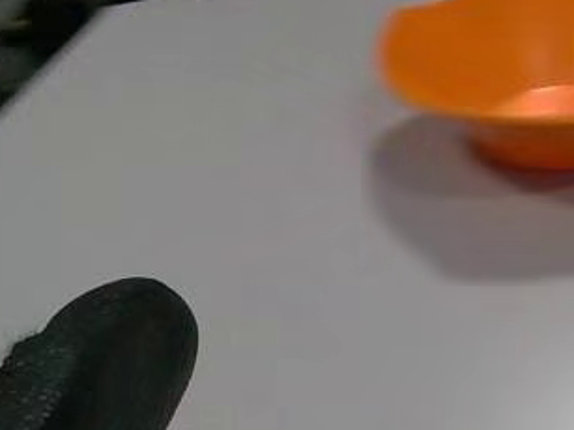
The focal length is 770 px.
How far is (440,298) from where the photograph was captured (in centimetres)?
29.3

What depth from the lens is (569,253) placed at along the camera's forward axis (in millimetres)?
294

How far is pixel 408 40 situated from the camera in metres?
0.388

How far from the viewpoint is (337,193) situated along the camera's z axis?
0.372m

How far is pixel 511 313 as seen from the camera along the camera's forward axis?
276mm

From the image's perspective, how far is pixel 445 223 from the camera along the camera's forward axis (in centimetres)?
33.1

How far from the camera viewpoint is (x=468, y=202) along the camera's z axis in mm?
340

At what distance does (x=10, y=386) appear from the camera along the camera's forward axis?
2.82 inches

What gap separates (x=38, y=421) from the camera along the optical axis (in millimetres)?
67
